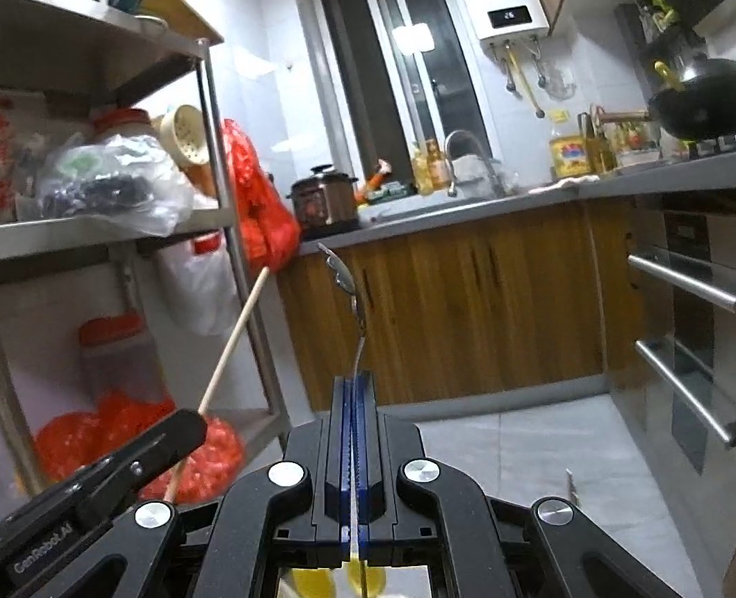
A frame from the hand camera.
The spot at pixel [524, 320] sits 1.46 m from the camera.
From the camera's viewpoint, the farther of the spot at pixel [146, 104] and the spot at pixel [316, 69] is the spot at pixel [316, 69].
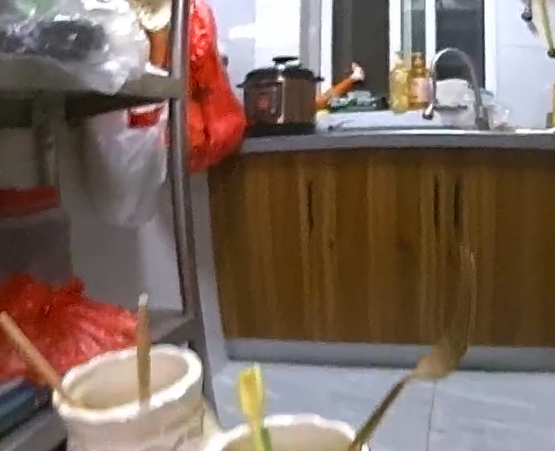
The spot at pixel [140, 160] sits 1.07 m from the camera.
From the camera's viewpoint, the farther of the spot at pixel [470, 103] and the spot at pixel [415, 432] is the spot at pixel [470, 103].
